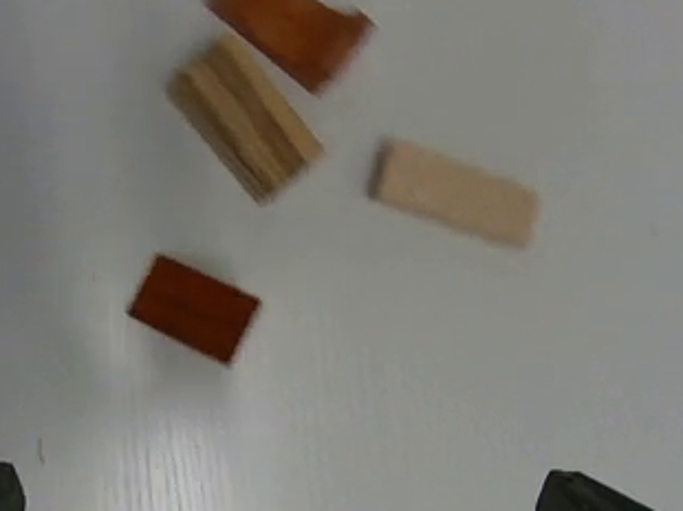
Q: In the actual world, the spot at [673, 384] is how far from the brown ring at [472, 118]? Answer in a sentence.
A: I can't tell, because I don't see any brown ring.
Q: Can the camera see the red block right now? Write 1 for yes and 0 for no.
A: 1
